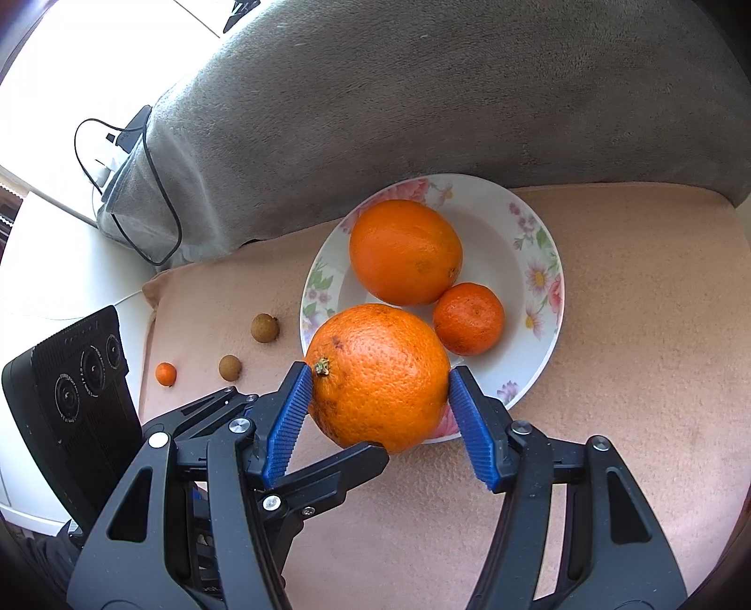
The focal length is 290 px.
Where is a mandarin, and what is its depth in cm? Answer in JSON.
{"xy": [468, 318], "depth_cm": 14.4}
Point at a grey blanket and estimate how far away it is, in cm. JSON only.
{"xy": [423, 94], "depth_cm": 11.7}
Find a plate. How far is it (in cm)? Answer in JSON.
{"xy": [535, 225], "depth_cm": 14.6}
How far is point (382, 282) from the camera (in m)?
0.16
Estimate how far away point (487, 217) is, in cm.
17.3
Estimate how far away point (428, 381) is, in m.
0.11
